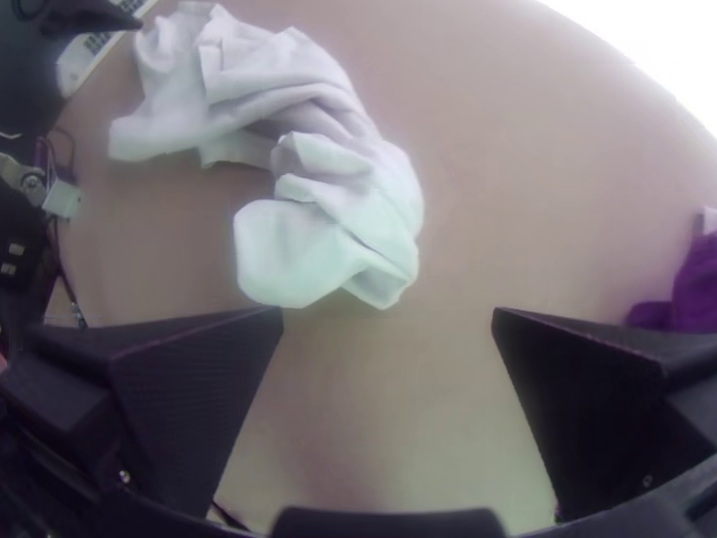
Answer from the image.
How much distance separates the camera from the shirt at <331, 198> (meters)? The shirt at <331, 198> has a depth from the camera of 0.203 m.
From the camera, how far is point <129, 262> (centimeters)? The distance from the camera to point <129, 262> is 36.6 cm.
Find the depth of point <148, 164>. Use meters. Point <148, 164> is at a depth of 0.381 m.
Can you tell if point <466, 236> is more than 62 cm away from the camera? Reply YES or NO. NO
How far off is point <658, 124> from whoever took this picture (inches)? Looking through the camera, point <658, 124> is about 10.4 in away.
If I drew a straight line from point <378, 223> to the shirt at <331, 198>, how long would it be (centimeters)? In the real scene, point <378, 223> and the shirt at <331, 198> are separated by 3.4 cm, point to point.
